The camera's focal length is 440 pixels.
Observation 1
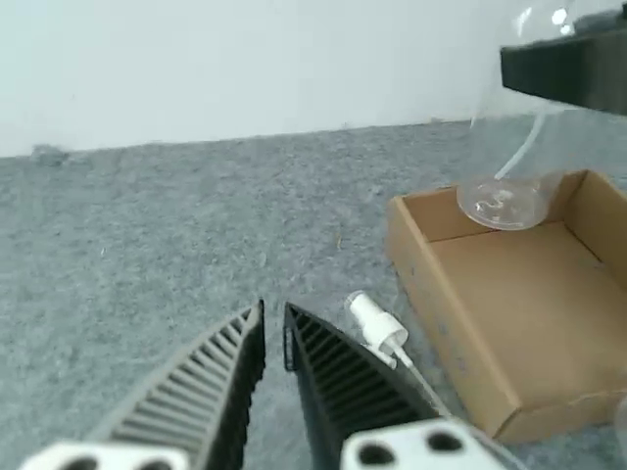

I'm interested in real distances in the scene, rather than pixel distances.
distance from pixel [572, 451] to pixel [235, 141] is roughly 47.3 centimeters
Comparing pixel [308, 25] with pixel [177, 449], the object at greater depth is pixel [308, 25].
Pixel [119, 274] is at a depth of 42.5 centimeters.
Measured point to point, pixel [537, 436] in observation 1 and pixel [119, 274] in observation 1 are 36.9 centimeters apart.
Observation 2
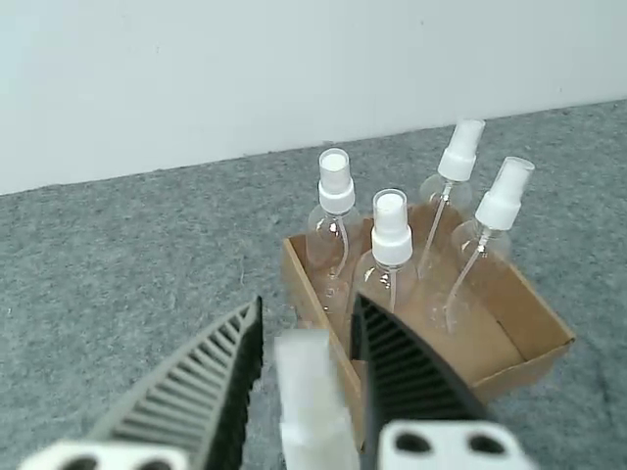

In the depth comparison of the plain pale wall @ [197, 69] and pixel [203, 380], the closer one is pixel [203, 380].
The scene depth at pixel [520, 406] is 28.5 centimeters.
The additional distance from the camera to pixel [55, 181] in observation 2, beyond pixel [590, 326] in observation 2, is 11.1 centimeters.
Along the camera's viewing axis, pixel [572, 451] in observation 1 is 28.4 centimeters out.
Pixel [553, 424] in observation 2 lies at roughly 27.8 centimeters from the camera.
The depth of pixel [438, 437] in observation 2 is 7.4 centimeters.
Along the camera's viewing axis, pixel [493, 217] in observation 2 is 27.9 centimeters out.
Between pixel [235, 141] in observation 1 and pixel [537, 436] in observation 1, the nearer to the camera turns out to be pixel [537, 436] in observation 1.
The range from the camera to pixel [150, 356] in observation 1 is 35.8 centimeters.
